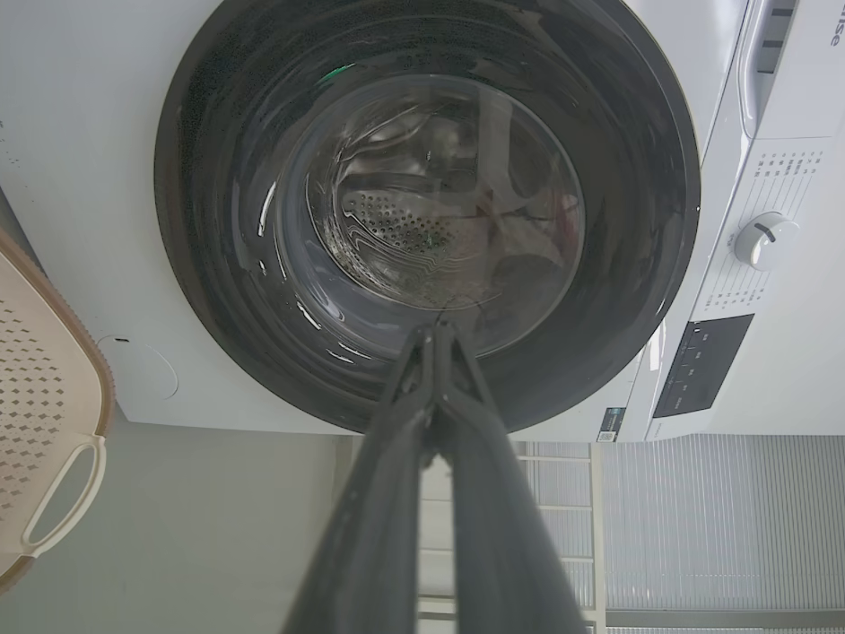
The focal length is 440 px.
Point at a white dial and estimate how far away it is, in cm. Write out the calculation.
Location: (767, 238)
Opposite edges: (750, 265), (781, 215)
Apparent span = √((781 - 750)² + (265 - 215)²) = 59 px
Physical span ≈ 5.7 cm
Depth = focal length × physical span / apparent span = 440 × 5.7 / 59 = 42.5 cm
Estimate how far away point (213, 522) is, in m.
0.913
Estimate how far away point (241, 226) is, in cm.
42.7
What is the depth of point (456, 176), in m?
0.459
